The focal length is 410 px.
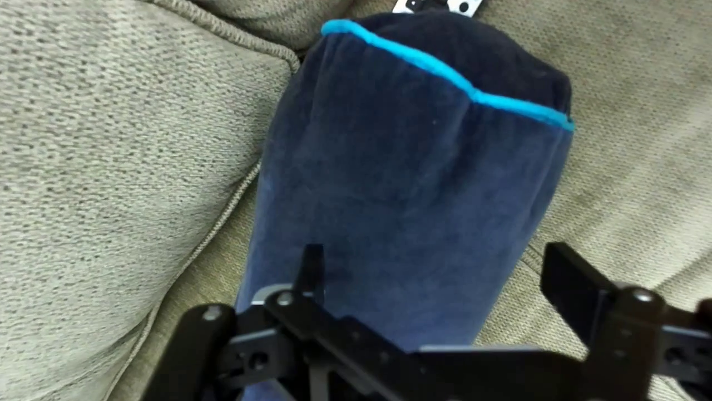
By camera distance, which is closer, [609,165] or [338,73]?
[338,73]

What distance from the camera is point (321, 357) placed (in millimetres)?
92

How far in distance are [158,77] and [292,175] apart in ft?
0.26

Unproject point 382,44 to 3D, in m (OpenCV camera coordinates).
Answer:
(0.009, -0.061, 0.159)

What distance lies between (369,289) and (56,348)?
0.631 ft

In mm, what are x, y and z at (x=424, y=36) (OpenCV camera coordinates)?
(27, -67, 164)

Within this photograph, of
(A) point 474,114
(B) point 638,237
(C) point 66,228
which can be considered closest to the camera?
(A) point 474,114

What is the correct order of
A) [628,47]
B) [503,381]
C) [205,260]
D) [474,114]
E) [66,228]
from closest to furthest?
1. [503,381]
2. [474,114]
3. [66,228]
4. [628,47]
5. [205,260]

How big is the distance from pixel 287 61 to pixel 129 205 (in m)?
0.13

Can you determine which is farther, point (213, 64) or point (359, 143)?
point (213, 64)

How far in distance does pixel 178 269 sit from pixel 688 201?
1.228 feet

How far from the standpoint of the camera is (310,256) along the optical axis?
5.64 inches

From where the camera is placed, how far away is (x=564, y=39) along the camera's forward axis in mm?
284

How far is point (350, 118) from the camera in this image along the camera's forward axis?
161mm

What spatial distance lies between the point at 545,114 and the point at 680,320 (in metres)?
0.08

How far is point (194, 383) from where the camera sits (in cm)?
8.3

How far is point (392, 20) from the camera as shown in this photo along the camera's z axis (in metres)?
0.18

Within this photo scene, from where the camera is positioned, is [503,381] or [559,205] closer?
[503,381]

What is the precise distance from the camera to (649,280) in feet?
1.05

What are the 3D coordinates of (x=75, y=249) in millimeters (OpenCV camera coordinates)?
(-137, 22, 198)

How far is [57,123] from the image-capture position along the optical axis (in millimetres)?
163

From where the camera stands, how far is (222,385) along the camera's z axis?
103 millimetres

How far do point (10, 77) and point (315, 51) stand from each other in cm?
11.6
